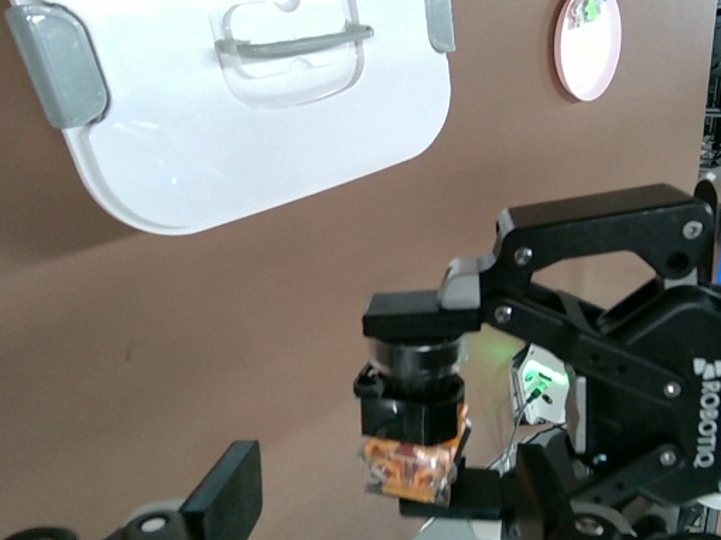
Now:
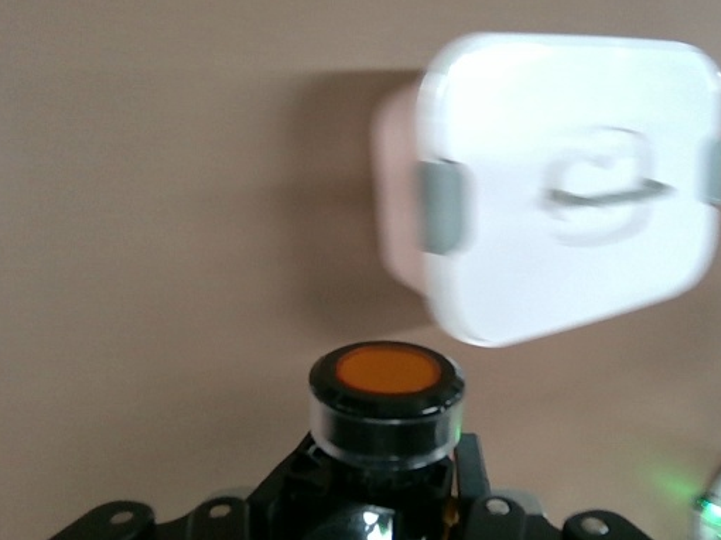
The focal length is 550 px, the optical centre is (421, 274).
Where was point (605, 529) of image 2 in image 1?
on the gripper
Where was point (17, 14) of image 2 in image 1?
out of view
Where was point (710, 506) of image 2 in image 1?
[527, 362]
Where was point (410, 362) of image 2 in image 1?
moved
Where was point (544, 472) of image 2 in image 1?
[345, 360]
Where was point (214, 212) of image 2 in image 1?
out of view
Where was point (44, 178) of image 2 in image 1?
out of view
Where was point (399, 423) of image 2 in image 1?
moved
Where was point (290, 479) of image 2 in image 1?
on the gripper
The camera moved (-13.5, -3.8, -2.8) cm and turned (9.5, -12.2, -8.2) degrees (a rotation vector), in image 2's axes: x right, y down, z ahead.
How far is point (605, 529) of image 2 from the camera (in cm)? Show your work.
Match in image 1: it moves with the camera, so can't triangulate
Estimated depth ≈ 10.6 cm
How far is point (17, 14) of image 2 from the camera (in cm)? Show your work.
Match in image 1: out of view, so can't triangulate
Estimated depth ≈ 37.3 cm
